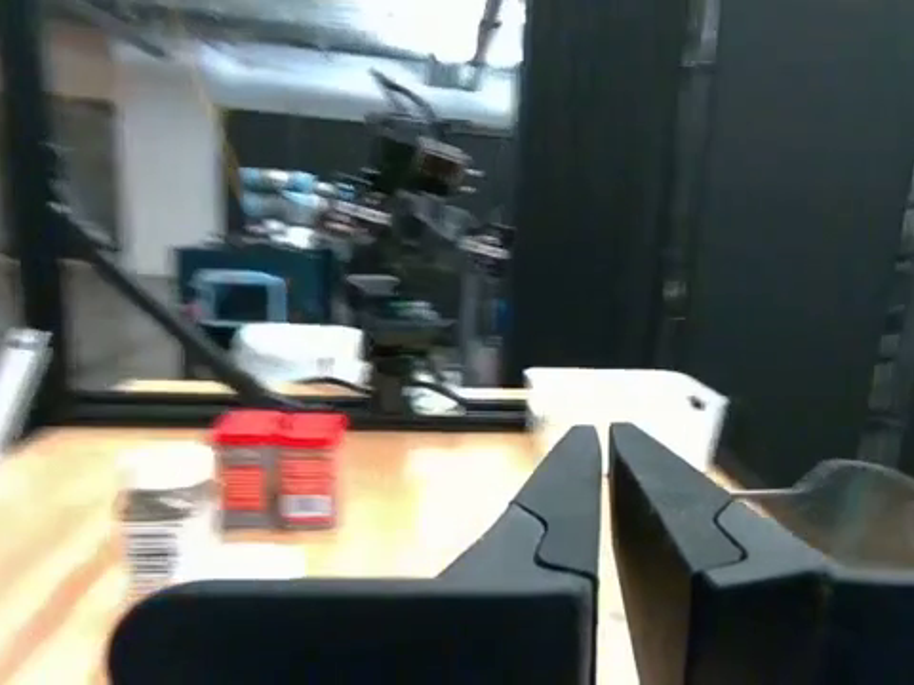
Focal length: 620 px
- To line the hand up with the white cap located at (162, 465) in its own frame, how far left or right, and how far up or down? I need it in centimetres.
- Left 23.0 cm and down 13.5 cm.
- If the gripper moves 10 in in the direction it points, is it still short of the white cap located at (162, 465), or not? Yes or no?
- No.
